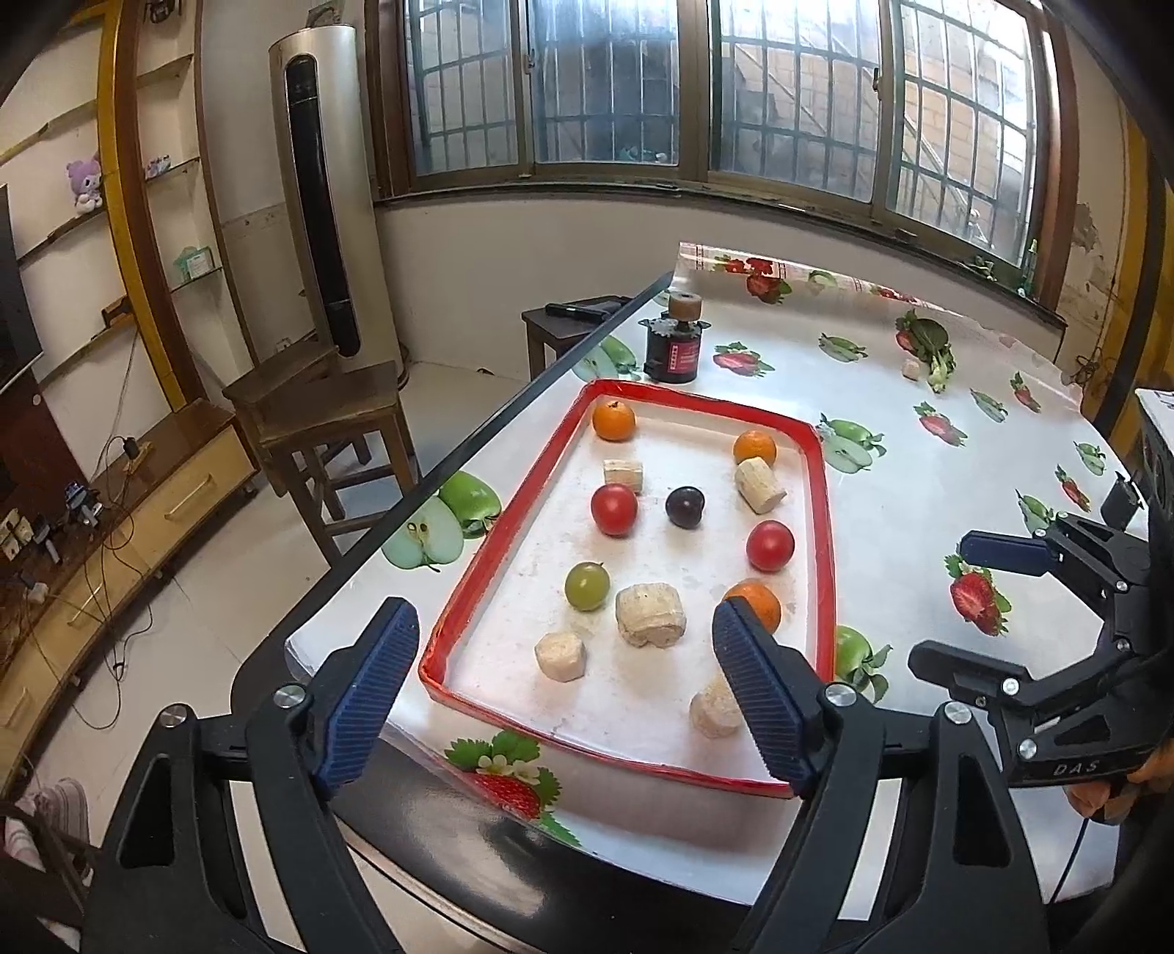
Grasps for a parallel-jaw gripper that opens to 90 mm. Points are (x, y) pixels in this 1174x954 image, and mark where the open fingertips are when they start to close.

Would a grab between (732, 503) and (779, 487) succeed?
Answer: Yes

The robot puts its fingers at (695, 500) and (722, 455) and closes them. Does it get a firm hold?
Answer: No

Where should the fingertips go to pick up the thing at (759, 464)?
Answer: [[722, 465], [790, 529]]

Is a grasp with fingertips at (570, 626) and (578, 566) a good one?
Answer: Yes

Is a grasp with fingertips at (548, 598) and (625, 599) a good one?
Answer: No

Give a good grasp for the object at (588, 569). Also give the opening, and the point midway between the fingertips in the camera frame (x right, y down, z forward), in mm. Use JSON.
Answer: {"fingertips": [[582, 557], [591, 638]], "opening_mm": 58, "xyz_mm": [13, 67, 258]}

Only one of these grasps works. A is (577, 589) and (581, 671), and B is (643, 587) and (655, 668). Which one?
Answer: B

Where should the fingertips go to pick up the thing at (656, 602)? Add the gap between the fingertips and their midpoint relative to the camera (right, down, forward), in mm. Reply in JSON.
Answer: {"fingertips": [[643, 685], [647, 573]], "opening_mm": 73, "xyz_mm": [45, 80, 239]}

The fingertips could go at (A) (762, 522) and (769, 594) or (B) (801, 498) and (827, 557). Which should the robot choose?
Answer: A

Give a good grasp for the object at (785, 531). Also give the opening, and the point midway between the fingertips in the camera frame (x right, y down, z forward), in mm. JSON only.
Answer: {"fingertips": [[732, 539], [801, 572]], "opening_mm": 53, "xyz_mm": [132, 49, 272]}

